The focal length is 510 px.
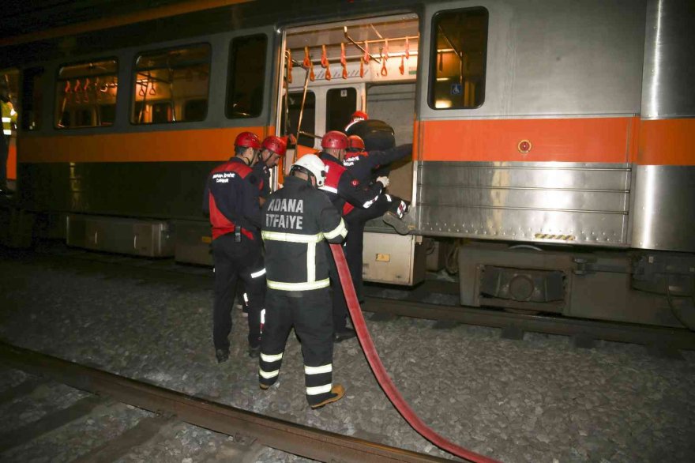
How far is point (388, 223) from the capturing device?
5117 mm

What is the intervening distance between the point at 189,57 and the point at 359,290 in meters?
3.71

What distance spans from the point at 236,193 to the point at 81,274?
421cm

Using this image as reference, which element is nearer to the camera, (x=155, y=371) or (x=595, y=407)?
(x=595, y=407)

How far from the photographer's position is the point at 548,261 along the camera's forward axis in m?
4.70

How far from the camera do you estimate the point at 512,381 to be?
385 centimetres

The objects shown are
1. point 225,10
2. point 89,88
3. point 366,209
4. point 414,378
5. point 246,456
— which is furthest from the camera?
point 89,88

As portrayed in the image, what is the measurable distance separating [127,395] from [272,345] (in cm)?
105

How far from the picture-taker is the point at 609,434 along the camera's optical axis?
3.14 m

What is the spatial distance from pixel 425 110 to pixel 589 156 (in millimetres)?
1513

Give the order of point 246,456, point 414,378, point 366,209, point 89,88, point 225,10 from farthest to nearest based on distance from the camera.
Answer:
point 89,88
point 225,10
point 366,209
point 414,378
point 246,456

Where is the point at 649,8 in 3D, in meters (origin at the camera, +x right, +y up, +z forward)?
(2.43, 1.79, 4.13)

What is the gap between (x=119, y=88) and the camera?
6.99 meters

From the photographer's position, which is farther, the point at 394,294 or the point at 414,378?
the point at 394,294

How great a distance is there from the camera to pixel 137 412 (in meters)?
3.49

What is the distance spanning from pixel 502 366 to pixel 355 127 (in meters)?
2.86

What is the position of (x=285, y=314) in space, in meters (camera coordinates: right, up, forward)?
(-0.43, -0.57, 3.54)

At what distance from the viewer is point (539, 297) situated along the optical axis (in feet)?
15.6

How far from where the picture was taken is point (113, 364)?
4383 mm

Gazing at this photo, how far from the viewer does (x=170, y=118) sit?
6.61 m

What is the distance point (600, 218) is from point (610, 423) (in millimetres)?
1754

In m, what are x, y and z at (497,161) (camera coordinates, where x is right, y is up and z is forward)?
(1.35, 0.63, 4.61)

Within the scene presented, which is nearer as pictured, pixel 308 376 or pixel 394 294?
pixel 308 376
